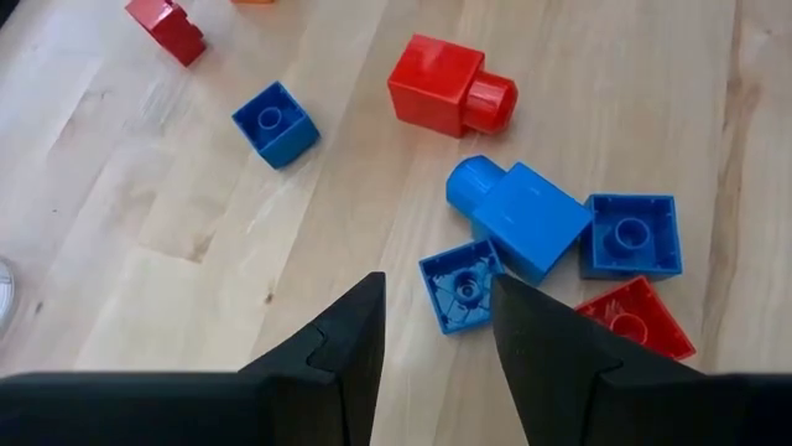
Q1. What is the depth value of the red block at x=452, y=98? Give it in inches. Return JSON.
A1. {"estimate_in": 7.2}

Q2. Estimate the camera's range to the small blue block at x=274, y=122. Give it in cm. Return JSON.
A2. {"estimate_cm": 21.5}

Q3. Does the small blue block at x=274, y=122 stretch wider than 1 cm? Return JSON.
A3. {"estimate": true}

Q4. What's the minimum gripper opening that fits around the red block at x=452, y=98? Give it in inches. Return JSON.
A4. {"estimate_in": 1.6}

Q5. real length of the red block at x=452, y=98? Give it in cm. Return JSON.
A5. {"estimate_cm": 5.9}

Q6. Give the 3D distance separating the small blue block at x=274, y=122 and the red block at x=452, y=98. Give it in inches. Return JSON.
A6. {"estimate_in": 3.8}

